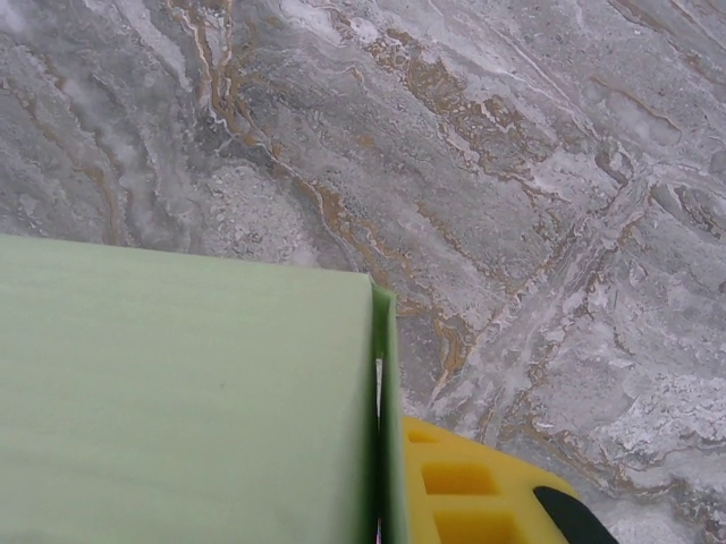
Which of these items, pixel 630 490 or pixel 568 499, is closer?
pixel 568 499

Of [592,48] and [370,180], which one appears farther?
[592,48]

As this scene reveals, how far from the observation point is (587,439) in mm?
246

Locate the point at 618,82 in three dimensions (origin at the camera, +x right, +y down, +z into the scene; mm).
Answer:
(157, -117, 270)

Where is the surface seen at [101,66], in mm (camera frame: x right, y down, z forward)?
(-137, -108, 229)

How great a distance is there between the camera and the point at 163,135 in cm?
23.0

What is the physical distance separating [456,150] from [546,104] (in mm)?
64

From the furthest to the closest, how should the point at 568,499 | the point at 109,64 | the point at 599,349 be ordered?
the point at 599,349 → the point at 109,64 → the point at 568,499

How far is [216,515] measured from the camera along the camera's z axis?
5.8cm

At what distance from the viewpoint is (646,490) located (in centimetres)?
24.8

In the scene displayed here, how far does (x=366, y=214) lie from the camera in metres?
0.241

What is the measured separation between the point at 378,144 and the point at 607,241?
146 mm

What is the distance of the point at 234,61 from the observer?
0.782 ft

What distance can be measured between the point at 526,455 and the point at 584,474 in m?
0.036

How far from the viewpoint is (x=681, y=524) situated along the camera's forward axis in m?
0.249

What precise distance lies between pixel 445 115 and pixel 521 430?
181mm

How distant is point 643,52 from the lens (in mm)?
275
